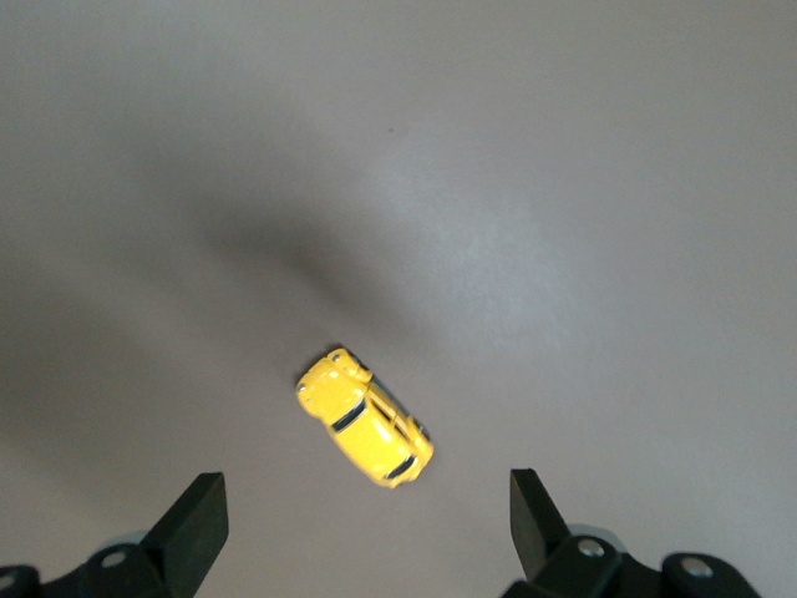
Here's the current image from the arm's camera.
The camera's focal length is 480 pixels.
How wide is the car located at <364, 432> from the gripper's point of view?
A grasp on the car located at <364, 432> requires a jaw opening of about 4.7 cm.
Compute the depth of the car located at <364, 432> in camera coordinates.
From where the picture was taken, the car located at <364, 432> is about 31.1 cm away.
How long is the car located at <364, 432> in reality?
The overall length of the car located at <364, 432> works out to 10.3 cm.
